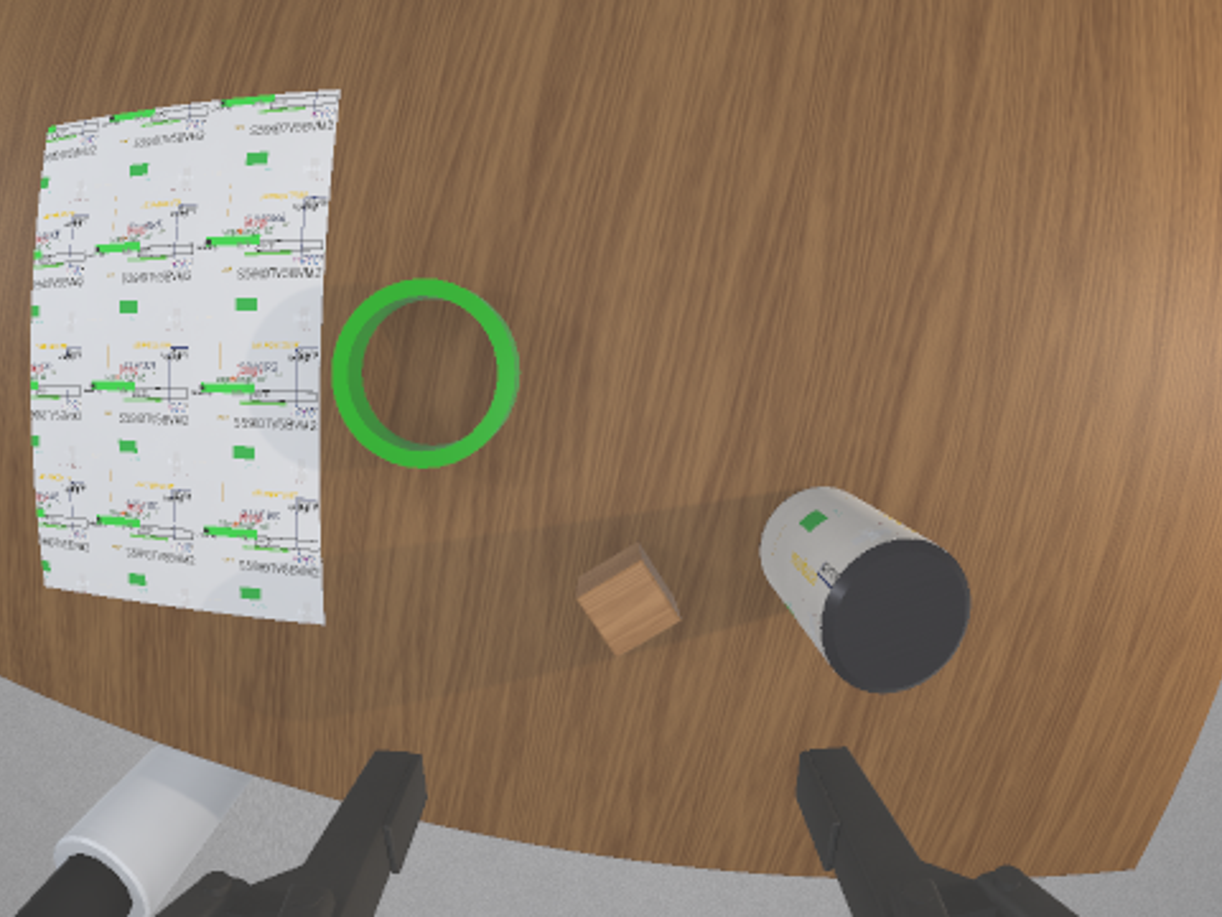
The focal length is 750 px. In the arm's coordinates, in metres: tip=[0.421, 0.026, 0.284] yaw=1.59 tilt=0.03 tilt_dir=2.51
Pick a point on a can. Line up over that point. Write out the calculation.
Can: at (866, 589)
Spot straight below the gripper: (600, 509)
Offset right in the picture ≈ 0.101 m
Offset up in the picture ≈ -0.007 m
Picture right, in the arm's axes = (cos(yaw), sin(yaw)) = (cos(1.59), sin(1.59)) = (-0.019, 1.000)
Picture up, in the arm's axes = (-sin(yaw), cos(yaw)) = (-1.000, -0.019)
Move = offset right × picture right + offset up × picture up = 0.101 × (-0.019, 1.000) + (-0.007) × (-1.000, -0.019) = (0.005, 0.101) m
New position = tip + move = (0.421, 0.026) + (0.005, 0.101) = (0.426, 0.127) m
Distance to move = √(0.005² + 0.101²) = 0.101 m
Lined up before the move (within 0.02 m)? 0.101 ≥ 0.02, so no
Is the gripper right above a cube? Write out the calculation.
Cube: at (627, 599)
Spot straight below the gripper: (600, 509)
Offset right in the picture ≈ 0.012 m
Offset up in the picture ≈ -0.037 m
Picture right, in the arm's axes = (cos(yaw), sin(yaw)) = (cos(1.59), sin(1.59)) = (-0.019, 1.000)
Picture up, in the arm's axes = (-sin(yaw), cos(yaw)) = (-1.000, -0.019)
Move = offset right × picture right + offset up × picture up = 0.012 × (-0.019, 1.000) + (-0.037) × (-1.000, -0.019) = (0.037, 0.013) m
New position = tip + move = (0.421, 0.026) + (0.037, 0.013) = (0.458, 0.039) m
Distance to move = √(0.037² + 0.013²) = 0.039 m
Lined up (within 0.02 m)? 0.039 ≥ 0.02, so no
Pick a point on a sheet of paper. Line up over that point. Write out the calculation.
Sheet of paper: at (184, 355)
Spot straight below the gripper: (600, 509)
Offset right in the picture ≈ -0.233 m
Offset up in the picture ≈ 0.088 m
Picture right, in the arm's axes = (cos(yaw), sin(yaw)) = (cos(1.59), sin(1.59)) = (-0.019, 1.000)
Picture up, in the arm's axes = (-sin(yaw), cos(yaw)) = (-1.000, -0.019)
Move = offset right × picture right + offset up × picture up = -0.233 × (-0.019, 1.000) + 0.088 × (-1.000, -0.019) = (-0.084, -0.235) m
New position = tip + move = (0.421, 0.026) + (-0.084, -0.235) = (0.337, -0.209) m
Distance to move = √((-0.084)² + (-0.235)²) = 0.250 m
Lined up before the move (within 0.02 m)? 0.250 ≥ 0.02, so no
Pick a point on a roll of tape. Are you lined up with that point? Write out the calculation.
Roll of tape: at (355, 388)
Spot straight below the gripper: (600, 509)
Offset right in the picture ≈ -0.124 m
Offset up in the picture ≈ 0.066 m
Picture right, in the arm's axes = (cos(yaw), sin(yaw)) = (cos(1.59), sin(1.59)) = (-0.019, 1.000)
Picture up, in the arm's axes = (-sin(yaw), cos(yaw)) = (-1.000, -0.019)
Move = offset right × picture right + offset up × picture up = -0.124 × (-0.019, 1.000) + 0.066 × (-1.000, -0.019) = (-0.064, -0.125) m
New position = tip + move = (0.421, 0.026) + (-0.064, -0.125) = (0.357, -0.099) m
Distance to move = √((-0.064)² + (-0.125)²) = 0.140 m
Lined up (within 0.02 m)? 0.140 ≥ 0.02, so no
